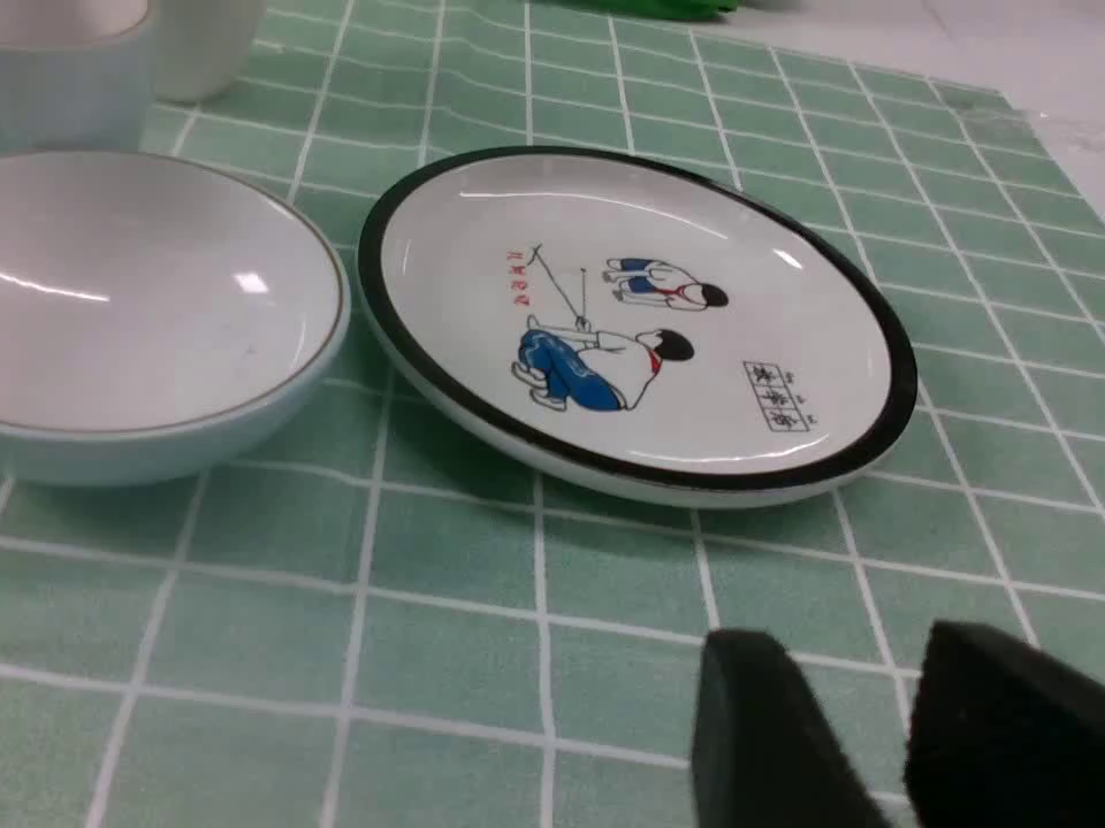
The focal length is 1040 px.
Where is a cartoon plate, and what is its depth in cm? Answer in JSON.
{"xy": [635, 322], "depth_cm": 33.7}
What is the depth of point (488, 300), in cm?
33.0
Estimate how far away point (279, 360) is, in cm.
29.6
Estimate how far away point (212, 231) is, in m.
0.331
